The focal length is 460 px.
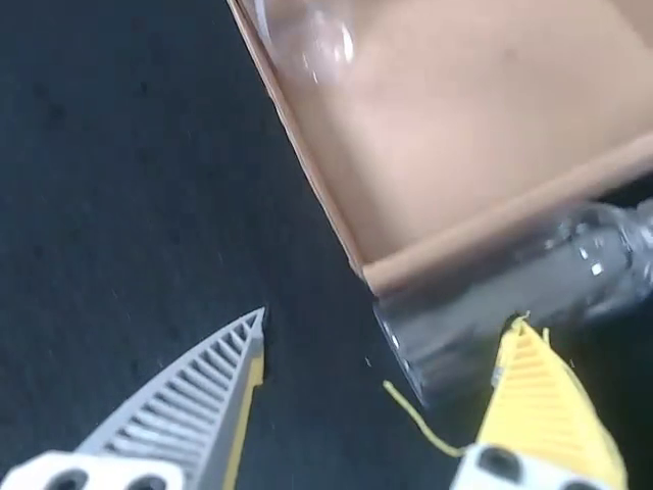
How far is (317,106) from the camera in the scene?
0.222 meters

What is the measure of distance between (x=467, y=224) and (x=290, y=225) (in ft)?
0.287

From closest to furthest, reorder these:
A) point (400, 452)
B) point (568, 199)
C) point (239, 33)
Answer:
point (568, 199) → point (400, 452) → point (239, 33)

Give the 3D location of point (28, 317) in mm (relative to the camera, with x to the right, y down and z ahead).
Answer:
(-142, 39, 231)

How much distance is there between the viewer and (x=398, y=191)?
20.7 centimetres

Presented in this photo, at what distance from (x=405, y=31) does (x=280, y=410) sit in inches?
7.22

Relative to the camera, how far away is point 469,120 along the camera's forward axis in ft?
0.679

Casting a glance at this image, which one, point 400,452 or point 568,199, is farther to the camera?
point 400,452

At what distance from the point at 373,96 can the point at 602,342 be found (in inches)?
5.54

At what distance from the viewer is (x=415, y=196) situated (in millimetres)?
205

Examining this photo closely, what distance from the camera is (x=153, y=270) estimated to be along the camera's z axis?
22.3 cm

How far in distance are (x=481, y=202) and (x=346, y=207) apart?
58 millimetres

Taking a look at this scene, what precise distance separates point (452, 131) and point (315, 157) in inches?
2.46

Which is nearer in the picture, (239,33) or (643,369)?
(643,369)

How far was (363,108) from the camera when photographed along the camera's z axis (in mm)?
218

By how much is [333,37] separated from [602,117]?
0.412 ft

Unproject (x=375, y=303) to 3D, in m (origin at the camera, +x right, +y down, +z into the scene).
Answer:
(0.026, 0.028, 0.200)

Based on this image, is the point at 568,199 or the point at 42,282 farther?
the point at 42,282

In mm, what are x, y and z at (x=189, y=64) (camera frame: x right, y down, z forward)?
(-65, -90, 241)

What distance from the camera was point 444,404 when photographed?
18.8 cm

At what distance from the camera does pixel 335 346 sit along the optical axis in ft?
0.658

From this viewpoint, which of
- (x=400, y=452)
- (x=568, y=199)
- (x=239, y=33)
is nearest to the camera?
(x=568, y=199)

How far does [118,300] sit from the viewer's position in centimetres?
22.3
